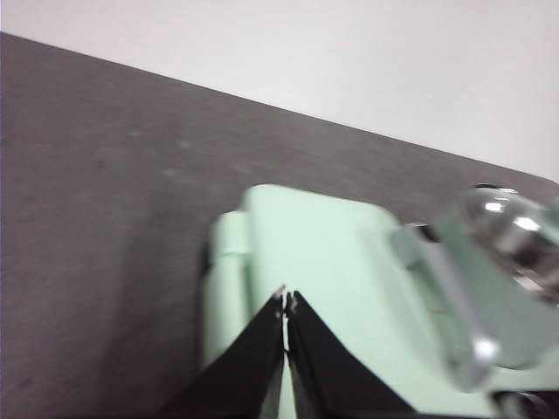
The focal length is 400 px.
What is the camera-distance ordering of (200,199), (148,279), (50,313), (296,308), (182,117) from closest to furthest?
(296,308), (50,313), (148,279), (200,199), (182,117)

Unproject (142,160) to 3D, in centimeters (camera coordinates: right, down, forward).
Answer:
(-17.1, -6.0, 47.5)

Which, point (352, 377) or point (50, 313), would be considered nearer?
point (352, 377)

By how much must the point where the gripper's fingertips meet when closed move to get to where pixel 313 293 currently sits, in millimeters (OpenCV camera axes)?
(19, 32, 168)

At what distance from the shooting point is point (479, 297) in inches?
13.29

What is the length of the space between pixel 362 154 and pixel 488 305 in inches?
16.94

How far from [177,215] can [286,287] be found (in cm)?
19.4

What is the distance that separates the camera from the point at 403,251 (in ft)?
1.15

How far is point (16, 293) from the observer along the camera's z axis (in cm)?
30.0

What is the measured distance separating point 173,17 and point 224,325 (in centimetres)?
52.2

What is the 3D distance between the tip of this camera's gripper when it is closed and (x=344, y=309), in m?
0.18

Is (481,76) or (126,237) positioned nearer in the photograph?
(126,237)

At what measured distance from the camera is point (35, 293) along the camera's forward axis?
0.31m

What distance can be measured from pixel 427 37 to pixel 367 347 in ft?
2.06

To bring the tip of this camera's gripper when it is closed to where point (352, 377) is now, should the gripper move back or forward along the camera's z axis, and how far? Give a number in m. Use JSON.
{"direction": "back", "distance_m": 0.048}

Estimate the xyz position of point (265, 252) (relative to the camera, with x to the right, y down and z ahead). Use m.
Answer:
(-0.016, 0.033, 0.307)

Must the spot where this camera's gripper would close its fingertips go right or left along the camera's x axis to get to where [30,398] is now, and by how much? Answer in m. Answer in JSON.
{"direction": "left", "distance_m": 0.165}

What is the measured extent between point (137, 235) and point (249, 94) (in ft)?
1.34

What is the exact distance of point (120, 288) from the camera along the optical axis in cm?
33.6

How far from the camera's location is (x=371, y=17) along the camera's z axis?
669 millimetres

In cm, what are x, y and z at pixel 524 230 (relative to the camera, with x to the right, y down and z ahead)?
(22.0, 1.9, 36.9)

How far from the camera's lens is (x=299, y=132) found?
0.69 metres

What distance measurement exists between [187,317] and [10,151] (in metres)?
0.26

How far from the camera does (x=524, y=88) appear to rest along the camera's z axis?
0.83 metres

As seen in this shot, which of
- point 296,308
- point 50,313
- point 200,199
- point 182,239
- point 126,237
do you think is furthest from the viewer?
point 200,199

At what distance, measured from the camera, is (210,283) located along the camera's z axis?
31.1cm

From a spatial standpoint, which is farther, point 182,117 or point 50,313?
point 182,117
